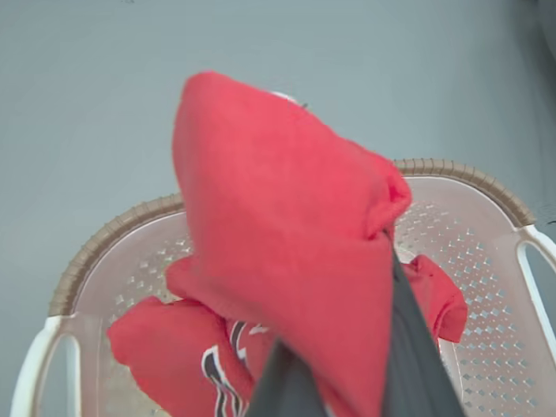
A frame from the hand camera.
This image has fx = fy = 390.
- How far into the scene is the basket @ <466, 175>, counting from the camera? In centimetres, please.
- 24.0 cm, roughly.
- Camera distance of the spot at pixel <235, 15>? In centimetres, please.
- Close to 48.6 cm.
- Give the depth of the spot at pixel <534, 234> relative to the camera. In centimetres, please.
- Depth: 21.9 cm.
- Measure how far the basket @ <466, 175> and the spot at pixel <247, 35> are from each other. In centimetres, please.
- My estimate is 34.1 cm.
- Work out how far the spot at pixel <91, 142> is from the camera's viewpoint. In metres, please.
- Roughly 0.435 m from the viewpoint.
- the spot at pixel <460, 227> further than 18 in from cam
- no
